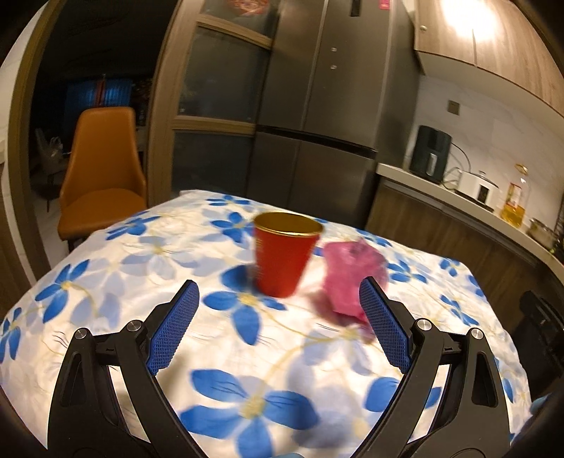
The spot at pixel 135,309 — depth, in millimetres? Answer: 159
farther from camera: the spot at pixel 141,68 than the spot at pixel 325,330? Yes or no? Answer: Yes
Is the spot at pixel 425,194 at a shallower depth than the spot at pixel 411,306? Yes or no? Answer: No
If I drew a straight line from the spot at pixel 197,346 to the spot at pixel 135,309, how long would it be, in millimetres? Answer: 72
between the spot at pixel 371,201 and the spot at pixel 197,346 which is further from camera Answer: spot at pixel 371,201
